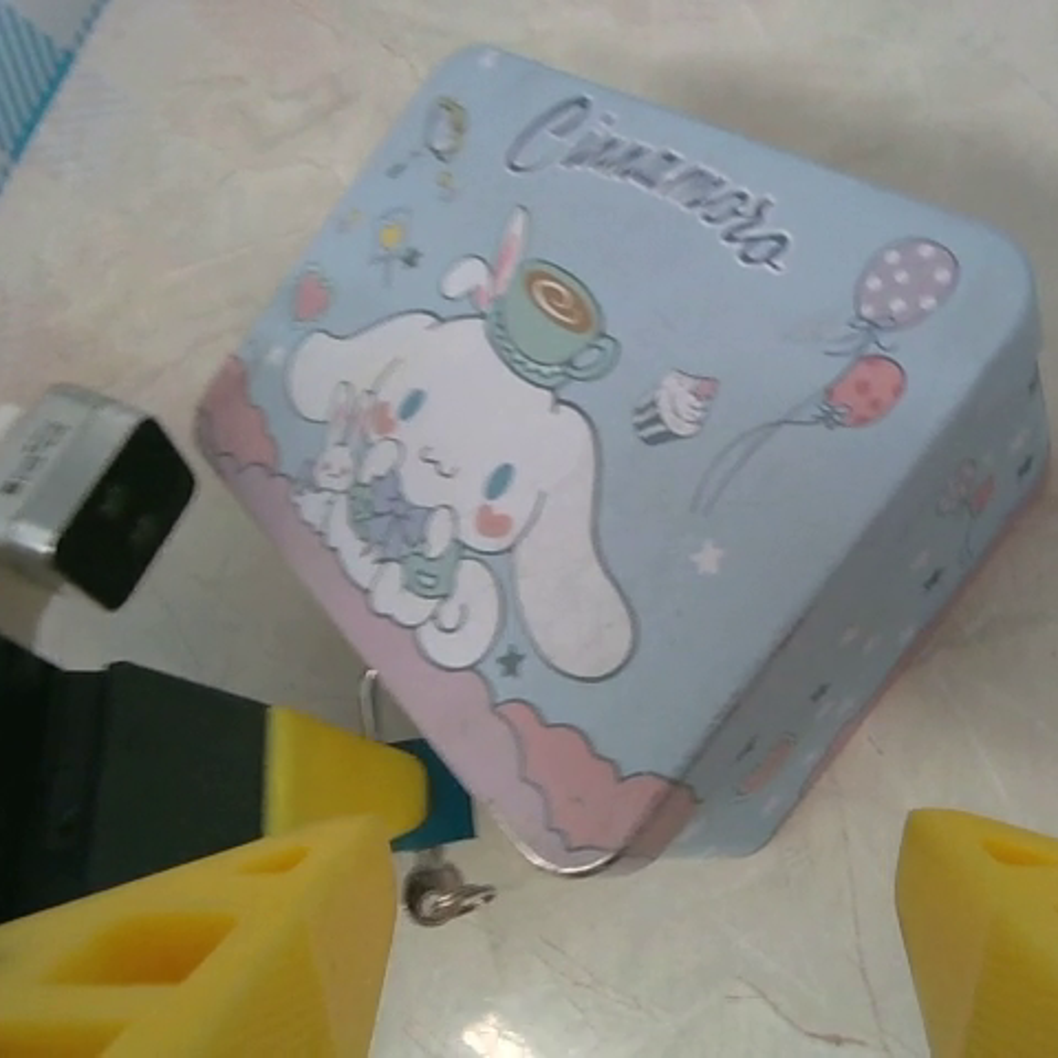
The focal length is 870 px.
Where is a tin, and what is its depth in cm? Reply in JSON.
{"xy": [662, 397], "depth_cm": 15.8}
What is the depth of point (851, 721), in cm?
19.0
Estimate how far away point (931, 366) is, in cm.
13.4
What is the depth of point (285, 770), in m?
0.17
